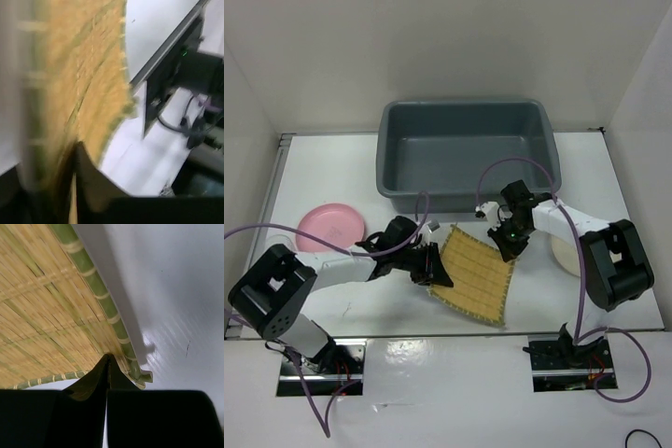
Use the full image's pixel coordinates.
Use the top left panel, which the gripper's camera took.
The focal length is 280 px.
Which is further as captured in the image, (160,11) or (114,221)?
(160,11)

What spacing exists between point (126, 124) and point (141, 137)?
0.08 metres

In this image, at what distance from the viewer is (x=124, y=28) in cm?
26.7

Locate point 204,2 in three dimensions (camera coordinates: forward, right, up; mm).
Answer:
(467, 146, 176)

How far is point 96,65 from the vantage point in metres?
0.22

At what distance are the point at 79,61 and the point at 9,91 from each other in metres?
0.05

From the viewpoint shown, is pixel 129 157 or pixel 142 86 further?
pixel 129 157

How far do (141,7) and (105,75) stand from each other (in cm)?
9.3

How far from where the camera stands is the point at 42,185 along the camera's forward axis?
0.293 ft

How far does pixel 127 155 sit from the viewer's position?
1.388 feet

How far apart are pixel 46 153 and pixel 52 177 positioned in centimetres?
1.0

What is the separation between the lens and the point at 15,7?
145 mm

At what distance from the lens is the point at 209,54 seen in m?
0.42

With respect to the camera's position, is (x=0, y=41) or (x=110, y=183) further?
(x=0, y=41)

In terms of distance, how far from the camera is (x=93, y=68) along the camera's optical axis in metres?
0.21

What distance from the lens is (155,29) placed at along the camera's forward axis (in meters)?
0.34

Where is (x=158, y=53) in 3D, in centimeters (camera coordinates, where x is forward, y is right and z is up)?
(37.9, 6.0, 7.8)
